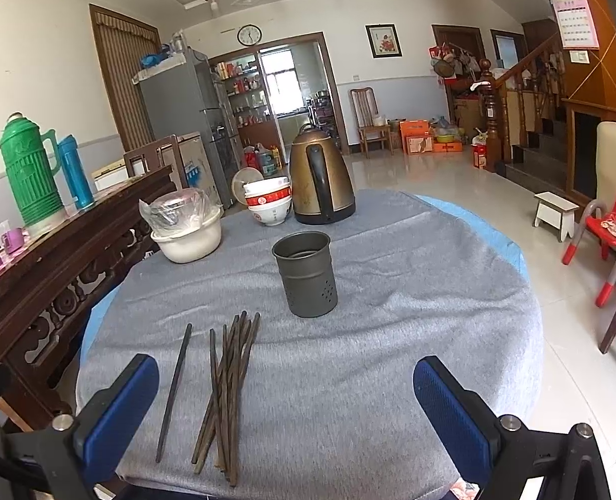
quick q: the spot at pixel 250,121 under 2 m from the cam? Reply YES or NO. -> NO
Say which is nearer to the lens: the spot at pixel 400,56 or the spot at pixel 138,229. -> spot at pixel 138,229
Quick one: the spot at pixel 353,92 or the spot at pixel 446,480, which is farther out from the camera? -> spot at pixel 353,92
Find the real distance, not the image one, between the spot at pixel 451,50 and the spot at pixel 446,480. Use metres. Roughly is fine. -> 5.6
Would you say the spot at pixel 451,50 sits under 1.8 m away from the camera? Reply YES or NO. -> NO
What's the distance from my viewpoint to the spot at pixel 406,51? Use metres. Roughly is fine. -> 4.0
